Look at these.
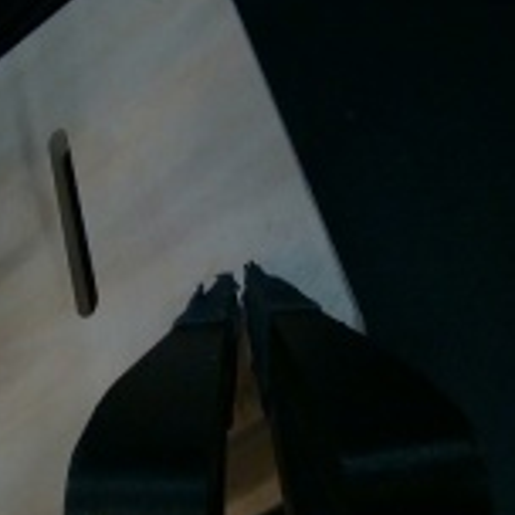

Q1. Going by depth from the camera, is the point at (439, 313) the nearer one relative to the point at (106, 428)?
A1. nope

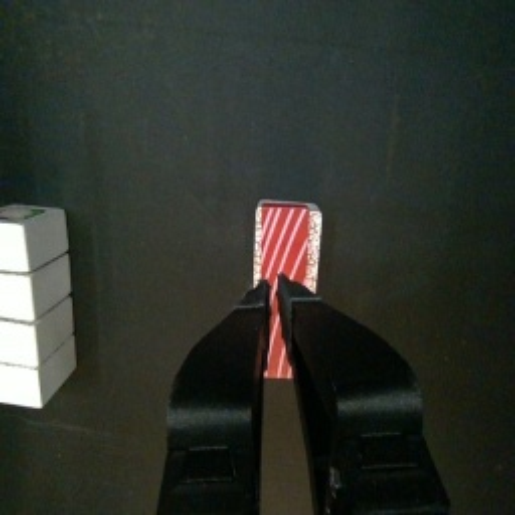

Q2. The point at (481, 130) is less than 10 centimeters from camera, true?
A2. nope

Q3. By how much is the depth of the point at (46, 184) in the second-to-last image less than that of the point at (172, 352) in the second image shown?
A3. 10.9 centimeters

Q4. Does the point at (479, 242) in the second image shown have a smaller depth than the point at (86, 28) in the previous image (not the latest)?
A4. nope

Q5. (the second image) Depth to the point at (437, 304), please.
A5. 25.7 centimeters

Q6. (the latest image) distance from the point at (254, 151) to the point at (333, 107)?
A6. 6.4 centimeters

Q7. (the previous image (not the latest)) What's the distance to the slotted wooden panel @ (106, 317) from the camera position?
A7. 16.1 centimeters

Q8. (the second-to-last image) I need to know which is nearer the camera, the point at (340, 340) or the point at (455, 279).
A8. the point at (340, 340)

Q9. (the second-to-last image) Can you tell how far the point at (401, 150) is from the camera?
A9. 26.6 centimeters

